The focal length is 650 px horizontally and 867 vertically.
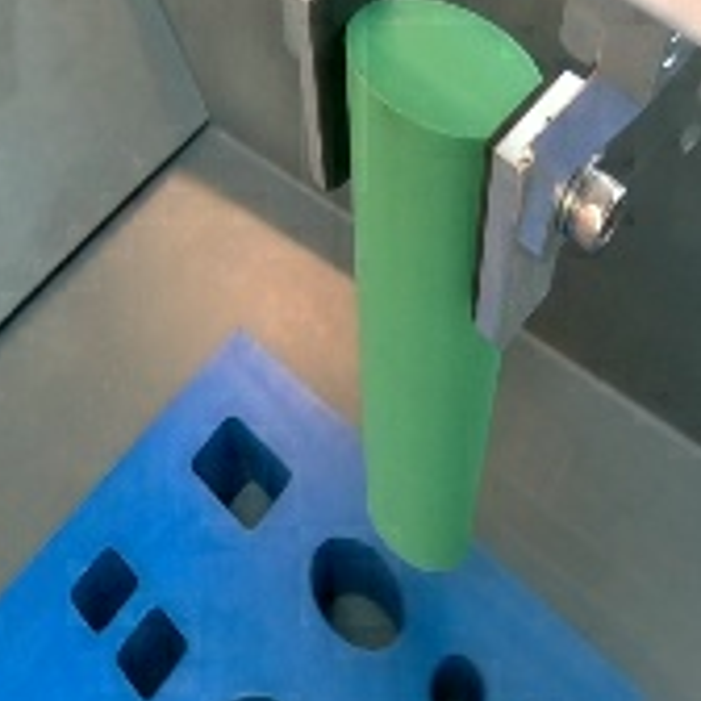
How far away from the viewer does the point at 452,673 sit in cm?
27.2

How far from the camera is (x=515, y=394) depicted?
0.371 m

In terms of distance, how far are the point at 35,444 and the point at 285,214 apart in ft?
0.618

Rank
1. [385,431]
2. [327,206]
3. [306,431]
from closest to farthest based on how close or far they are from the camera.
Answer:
[385,431], [306,431], [327,206]

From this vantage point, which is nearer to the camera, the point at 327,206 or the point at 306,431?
the point at 306,431

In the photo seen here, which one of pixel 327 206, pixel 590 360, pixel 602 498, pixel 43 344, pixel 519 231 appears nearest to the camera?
pixel 519 231

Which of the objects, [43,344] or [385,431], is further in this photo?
[43,344]

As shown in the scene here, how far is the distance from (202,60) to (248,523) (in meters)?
0.271

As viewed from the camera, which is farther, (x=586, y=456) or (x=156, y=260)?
(x=156, y=260)

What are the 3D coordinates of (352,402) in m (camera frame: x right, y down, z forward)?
(0.002, 0.023, 0.377)

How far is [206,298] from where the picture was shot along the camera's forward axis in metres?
0.421

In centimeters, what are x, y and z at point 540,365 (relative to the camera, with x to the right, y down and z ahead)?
(11.2, 0.7, 37.9)

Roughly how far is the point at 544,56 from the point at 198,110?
0.275m

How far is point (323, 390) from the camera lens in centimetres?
38.1

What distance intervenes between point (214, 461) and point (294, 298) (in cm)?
11.6

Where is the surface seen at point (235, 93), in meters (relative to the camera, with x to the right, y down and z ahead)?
(-0.081, -0.137, 0.471)

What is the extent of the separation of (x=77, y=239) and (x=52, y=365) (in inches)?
2.96

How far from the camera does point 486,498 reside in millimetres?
342

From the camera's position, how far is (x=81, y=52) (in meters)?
0.459

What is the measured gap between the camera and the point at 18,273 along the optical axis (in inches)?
16.83

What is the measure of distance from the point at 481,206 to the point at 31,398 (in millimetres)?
344

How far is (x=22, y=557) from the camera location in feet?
1.138

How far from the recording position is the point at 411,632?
0.264 meters
